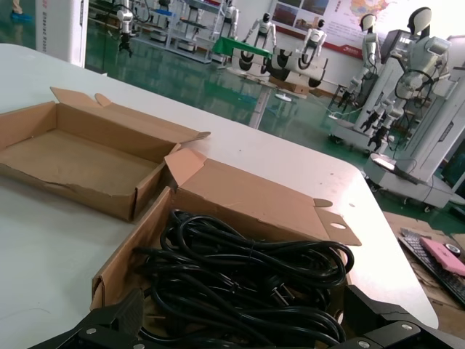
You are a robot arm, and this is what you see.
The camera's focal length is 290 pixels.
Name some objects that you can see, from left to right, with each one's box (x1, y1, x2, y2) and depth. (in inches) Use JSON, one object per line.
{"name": "open brown cardboard box", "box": [0, 88, 209, 220], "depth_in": 19.3}
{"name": "metal shelf rack", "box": [89, 0, 227, 63], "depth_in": 177.5}
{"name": "open brown cardboard box", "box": [91, 148, 360, 308], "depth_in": 16.7}
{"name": "black power cable", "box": [134, 211, 354, 348], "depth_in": 11.0}
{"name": "humanoid robot", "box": [221, 0, 239, 39], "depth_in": 176.7}
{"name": "humanoid robot", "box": [243, 13, 277, 49], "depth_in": 171.2}
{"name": "open brown cardboard box", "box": [269, 76, 310, 95], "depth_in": 66.5}
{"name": "humanoid robot", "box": [301, 20, 327, 62], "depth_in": 167.6}
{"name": "humanoid robot", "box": [339, 14, 381, 107], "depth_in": 126.4}
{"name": "humanoid robot", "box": [362, 7, 450, 152], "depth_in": 74.0}
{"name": "open brown cardboard box", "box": [384, 212, 465, 340], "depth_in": 36.7}
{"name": "black computer keyboard", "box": [399, 228, 465, 308], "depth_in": 40.4}

